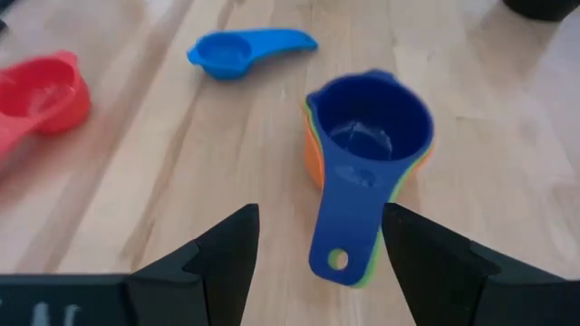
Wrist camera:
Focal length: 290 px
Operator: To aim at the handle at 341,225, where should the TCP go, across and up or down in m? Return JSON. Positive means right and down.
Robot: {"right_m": 0.014, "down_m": 0.023}
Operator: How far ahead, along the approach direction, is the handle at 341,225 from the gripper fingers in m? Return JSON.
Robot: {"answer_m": 0.028}
